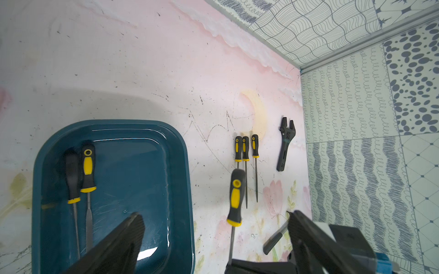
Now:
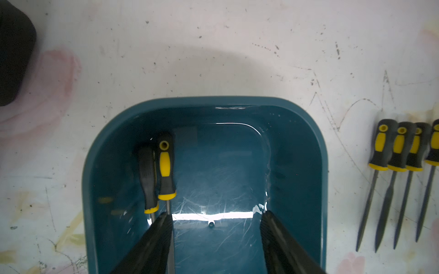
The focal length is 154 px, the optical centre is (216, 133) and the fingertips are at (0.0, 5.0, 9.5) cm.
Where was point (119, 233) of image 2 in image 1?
[45, 223]
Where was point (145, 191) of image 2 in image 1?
[69, 186]
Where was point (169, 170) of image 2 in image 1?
[91, 170]
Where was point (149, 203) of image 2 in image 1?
[73, 195]
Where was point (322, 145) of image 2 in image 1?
[183, 143]
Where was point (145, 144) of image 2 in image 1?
[72, 152]
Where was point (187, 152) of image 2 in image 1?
[106, 158]
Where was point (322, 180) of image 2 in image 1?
[185, 166]
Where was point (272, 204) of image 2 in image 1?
[169, 188]
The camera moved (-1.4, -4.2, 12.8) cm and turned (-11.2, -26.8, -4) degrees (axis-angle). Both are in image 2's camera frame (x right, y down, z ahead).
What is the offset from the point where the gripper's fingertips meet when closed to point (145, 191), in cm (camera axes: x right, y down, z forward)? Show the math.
Match in image 1: (69, 186)
Lens distortion: small
Corrected for the turn = (69, 186) rotated by (11.2, 26.8, 4) degrees = (170, 140)
Disparity in y = 140 - 191 = -51 px
Pixels from centre = 140 - 133 = 7 px
Depth = (focal length × move down - pixels from centre × move ahead) / disparity = (154 × (-4.2) - 7 × 12.8) / (-51) = (-646.8 - 89.6) / (-51) = -736.4 / (-51) = 14.4 cm
Right of the camera ≈ -6.7 cm
Down from the camera ≈ 5.1 cm
Offset = (right, down, depth) - fingertips = (-6.7, 5.1, 14.4) - (0.0, 5.0, 9.5) = (-6.7, 0.1, 4.9) cm
If I closed now, would that point be between the fingertips? no
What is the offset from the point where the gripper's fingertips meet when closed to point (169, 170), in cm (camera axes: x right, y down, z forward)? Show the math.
Match in image 1: (91, 170)
Lens distortion: small
Corrected for the turn = (91, 170) rotated by (11.2, 26.8, 4) degrees = (183, 130)
Disparity in y = 130 - 170 = -40 px
Pixels from centre = 130 - 133 = -3 px
Depth = (focal length × move down - pixels from centre × move ahead) / disparity = (154 × (-4.2) - (-3) × 12.8) / (-40) = (-646.8 - (-38.4)) / (-40) = -608.4 / (-40) = 15.2 cm
Right of the camera ≈ -4.7 cm
Down from the camera ≈ 3.4 cm
Offset = (right, down, depth) - fingertips = (-4.7, 3.4, 15.2) - (0.0, 5.0, 9.5) = (-4.7, -1.6, 5.7) cm
If I closed now, would that point be between the fingertips? no
